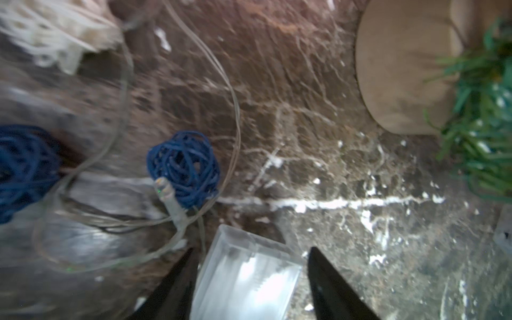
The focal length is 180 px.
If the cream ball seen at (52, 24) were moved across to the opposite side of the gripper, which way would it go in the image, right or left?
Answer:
Right.
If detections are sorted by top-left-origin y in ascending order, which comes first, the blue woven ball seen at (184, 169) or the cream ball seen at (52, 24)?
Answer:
The cream ball.
